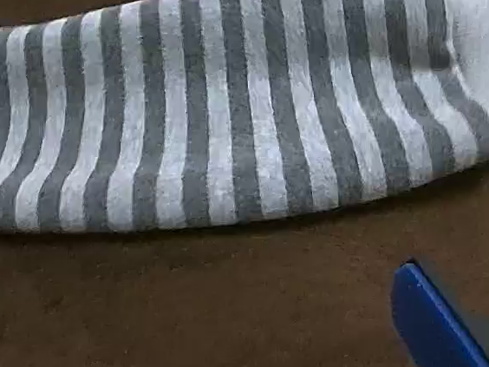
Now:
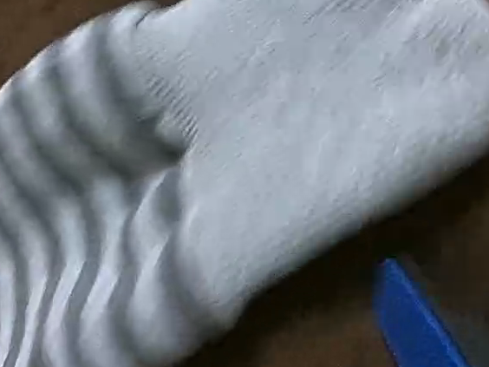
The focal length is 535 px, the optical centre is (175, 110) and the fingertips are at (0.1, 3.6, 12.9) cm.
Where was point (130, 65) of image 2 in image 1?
[446, 2]
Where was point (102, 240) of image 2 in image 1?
[376, 94]
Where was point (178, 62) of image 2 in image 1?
[468, 15]
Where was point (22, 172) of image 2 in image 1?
[325, 24]
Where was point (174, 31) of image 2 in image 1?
out of view
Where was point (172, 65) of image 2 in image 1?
[464, 15]
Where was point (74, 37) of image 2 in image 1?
out of view
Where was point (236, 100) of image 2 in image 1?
out of view
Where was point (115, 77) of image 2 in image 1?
[442, 4]
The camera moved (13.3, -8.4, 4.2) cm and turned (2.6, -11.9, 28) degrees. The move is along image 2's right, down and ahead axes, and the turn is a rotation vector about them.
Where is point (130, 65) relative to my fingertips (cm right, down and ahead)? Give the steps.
In image 1: (446, 2)
Lens distortion: too large to triangulate
Estimated depth ~ 14.6 cm
Right of the camera = (x - centre x) * depth / focal length = (130 - 175) * 14.6 / 535 = -1.2 cm
Down from the camera = (y - centre y) * depth / focal length = (65 - 110) * 14.6 / 535 = -1.2 cm
From the fingertips = (right, down, depth) - fingertips = (-1.2, -1.2, 14.6) - (0.1, 3.6, 12.9) = (-1.3, -4.8, 1.7) cm
Between the fingers? no
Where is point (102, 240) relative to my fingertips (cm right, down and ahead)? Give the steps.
In image 1: (376, 94)
Lens distortion: noticeable, but triangulation still works here
Corrected for the turn = (376, 94) rotated by (-2.6, 11.9, -28) degrees = (480, -13)
Disparity in x = 480 - 102 = 378 px
Pixels from centre = 480 - 175 = 305 px
Depth = (focal length * move right - pixels from centre * move ahead) / disparity = (535 * 13.3 - 305 * 4.2) / 378 = (7115.5 - 1281) / 378 = 5834.5 / 378 = 15.4 cm
Right of the camera = (x - centre x) * depth / focal length = (102 - 175) * 15.4 / 535 = -2.1 cm
Down from the camera = (y - centre y) * depth / focal length = (240 - 110) * 15.4 / 535 = 3.7 cm
From the fingertips = (right, down, depth) - fingertips = (-2.1, 3.7, 15.4) - (0.1, 3.6, 12.9) = (-2.2, 0.1, 2.5) cm
Between the fingers? no
